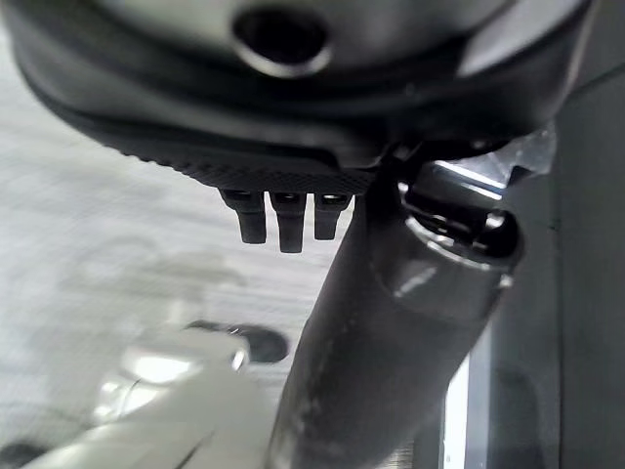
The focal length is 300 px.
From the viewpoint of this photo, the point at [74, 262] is 487 millimeters away.
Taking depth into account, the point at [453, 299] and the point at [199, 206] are 587 millimeters apart.
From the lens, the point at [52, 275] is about 472 millimeters away.
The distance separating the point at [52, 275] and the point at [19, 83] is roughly 329 millimeters.
